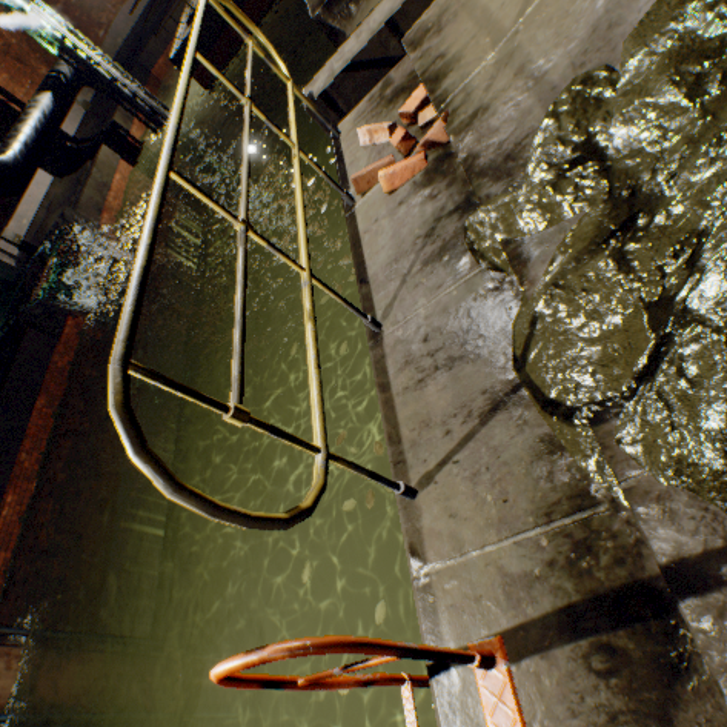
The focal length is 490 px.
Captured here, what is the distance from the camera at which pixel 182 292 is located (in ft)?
55.6

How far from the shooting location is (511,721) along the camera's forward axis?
144 centimetres

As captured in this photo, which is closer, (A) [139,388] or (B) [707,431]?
(B) [707,431]

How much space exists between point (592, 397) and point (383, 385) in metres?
1.09

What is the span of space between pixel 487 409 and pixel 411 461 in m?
0.41

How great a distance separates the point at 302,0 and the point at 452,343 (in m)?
15.4

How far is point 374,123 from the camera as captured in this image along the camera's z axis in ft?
12.6

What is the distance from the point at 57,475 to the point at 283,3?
13.6 meters

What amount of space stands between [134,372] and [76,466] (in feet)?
37.9

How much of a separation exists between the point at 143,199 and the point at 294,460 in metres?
12.4

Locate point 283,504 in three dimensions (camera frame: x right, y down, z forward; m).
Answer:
(-1.79, 3.16, 10.68)

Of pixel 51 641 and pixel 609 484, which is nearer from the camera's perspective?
pixel 609 484

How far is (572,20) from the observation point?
246cm

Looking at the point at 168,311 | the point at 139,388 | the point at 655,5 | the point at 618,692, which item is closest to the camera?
the point at 618,692

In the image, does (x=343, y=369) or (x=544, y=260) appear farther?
(x=343, y=369)

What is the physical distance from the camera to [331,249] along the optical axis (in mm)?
14525

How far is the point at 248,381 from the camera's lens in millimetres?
13806

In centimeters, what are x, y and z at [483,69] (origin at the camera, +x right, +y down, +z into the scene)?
(67, -165, 292)

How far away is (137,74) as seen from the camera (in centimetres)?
2231

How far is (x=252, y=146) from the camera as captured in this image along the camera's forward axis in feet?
74.9

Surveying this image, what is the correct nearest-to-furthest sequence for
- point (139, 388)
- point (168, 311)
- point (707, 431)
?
1. point (707, 431)
2. point (139, 388)
3. point (168, 311)

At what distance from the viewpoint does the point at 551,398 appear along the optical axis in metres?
1.77

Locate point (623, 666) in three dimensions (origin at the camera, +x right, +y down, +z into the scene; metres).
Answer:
(0.72, 0.84, 1.35)
